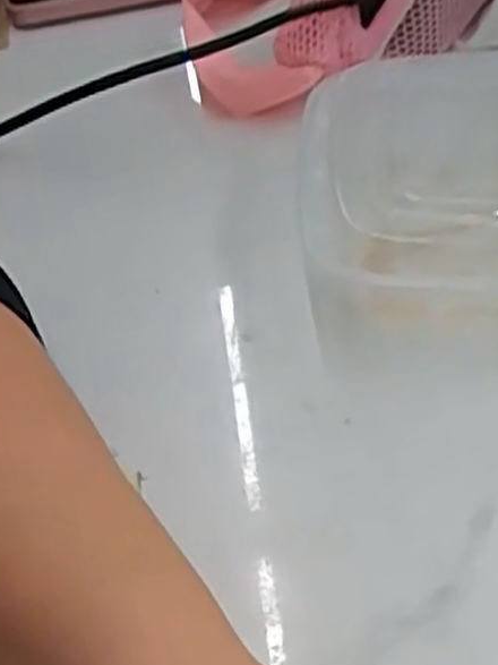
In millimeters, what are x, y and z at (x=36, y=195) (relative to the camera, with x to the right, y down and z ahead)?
(-98, -61, 439)

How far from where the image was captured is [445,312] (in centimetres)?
31.4

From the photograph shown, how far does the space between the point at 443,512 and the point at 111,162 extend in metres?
0.24

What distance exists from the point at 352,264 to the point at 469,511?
0.10 meters

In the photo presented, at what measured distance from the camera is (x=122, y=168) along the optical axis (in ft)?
1.42

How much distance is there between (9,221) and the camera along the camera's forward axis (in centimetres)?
44.5

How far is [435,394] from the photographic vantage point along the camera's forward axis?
299mm

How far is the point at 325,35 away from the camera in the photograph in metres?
0.44

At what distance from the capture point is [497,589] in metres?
0.25

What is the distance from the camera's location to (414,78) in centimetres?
36.7

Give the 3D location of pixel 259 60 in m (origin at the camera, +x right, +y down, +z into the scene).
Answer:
(0.007, -0.123, 0.434)

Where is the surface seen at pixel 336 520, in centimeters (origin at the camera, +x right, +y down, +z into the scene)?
(2.9, 6.1, 27.6)

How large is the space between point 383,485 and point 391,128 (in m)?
0.16

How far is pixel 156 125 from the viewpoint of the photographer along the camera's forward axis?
42.7 centimetres

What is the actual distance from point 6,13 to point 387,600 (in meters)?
0.41

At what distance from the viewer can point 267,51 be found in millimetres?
433

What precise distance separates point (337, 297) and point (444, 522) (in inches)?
3.69
